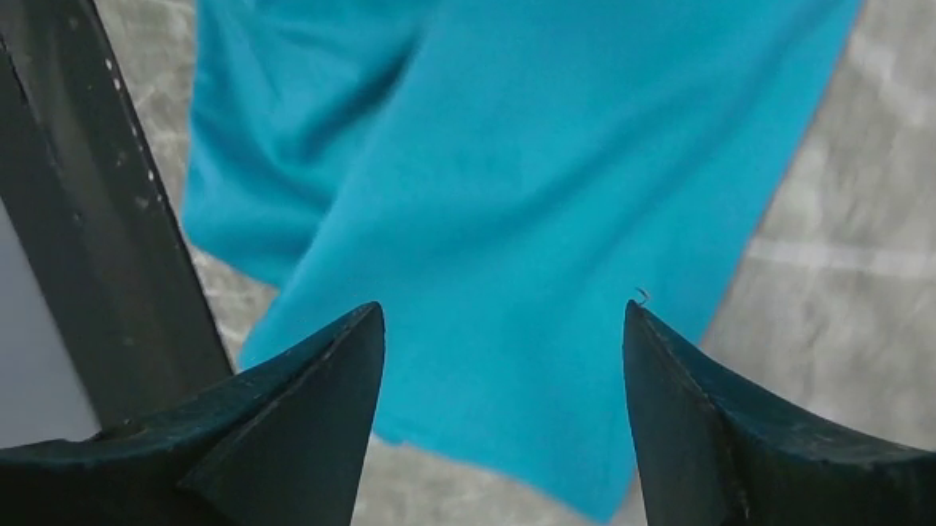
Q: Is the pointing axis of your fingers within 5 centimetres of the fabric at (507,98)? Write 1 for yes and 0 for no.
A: 1
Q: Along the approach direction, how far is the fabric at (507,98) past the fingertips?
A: Approx. 12.6 centimetres
